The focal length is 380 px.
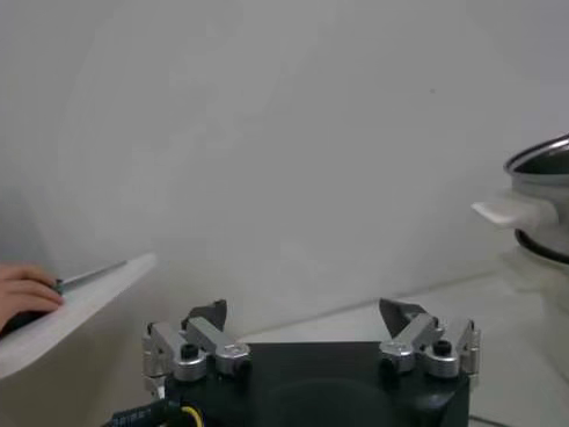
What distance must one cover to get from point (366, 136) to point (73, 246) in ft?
1.891

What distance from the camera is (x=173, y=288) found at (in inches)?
28.13

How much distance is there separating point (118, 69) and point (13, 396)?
0.704 m

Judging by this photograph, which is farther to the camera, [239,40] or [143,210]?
[143,210]

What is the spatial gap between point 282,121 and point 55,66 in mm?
412

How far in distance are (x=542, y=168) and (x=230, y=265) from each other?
49.7cm

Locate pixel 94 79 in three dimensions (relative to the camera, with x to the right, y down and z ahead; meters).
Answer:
(-0.332, -0.233, 0.661)

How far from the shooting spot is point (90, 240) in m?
0.713

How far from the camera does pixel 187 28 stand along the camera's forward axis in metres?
0.632

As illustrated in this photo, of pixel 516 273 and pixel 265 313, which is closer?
pixel 516 273

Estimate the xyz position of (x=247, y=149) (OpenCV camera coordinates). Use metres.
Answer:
(-0.064, -0.110, 0.658)

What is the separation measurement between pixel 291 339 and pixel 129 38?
0.578m

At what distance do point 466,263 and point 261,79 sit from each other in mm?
472

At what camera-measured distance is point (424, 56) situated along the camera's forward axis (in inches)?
23.86

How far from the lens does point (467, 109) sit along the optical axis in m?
0.614

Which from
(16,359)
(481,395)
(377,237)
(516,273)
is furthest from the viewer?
(377,237)

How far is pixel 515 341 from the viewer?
18.10 inches

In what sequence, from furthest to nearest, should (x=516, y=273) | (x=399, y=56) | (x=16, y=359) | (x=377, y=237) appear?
(x=377, y=237), (x=399, y=56), (x=516, y=273), (x=16, y=359)

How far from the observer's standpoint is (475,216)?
64.3cm

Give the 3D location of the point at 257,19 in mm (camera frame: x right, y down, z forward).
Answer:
(-44, -315, 619)

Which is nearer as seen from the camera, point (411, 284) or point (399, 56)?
point (399, 56)

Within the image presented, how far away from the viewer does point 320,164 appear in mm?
651

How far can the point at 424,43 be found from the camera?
0.603 metres
